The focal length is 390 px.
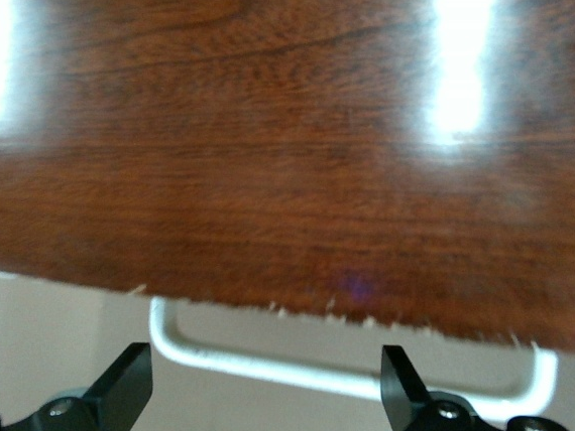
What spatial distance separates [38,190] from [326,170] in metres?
0.10

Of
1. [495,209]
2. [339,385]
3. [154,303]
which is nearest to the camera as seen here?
[495,209]

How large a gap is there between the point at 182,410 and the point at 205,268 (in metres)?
0.27

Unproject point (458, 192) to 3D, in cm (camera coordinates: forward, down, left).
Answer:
(10.4, -0.6, -4.6)

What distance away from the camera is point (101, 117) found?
0.13 m

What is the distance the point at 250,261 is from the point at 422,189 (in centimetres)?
5.3

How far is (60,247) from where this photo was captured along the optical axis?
0.429 feet

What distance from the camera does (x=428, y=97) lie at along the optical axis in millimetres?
109

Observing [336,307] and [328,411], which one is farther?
[328,411]

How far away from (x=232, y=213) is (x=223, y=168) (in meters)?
0.01

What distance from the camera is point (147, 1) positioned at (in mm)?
135

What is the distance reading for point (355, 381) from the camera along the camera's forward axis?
0.16 m

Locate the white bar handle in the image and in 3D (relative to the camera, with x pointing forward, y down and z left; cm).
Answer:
(348, 376), at (16.3, 6.8, -2.6)

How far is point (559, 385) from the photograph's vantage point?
0.903ft

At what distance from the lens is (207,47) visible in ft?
0.42

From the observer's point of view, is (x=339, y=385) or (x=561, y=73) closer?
(x=561, y=73)

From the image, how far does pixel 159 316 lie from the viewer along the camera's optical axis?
0.632ft

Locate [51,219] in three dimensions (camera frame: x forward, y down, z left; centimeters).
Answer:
(13.3, 0.1, 8.0)
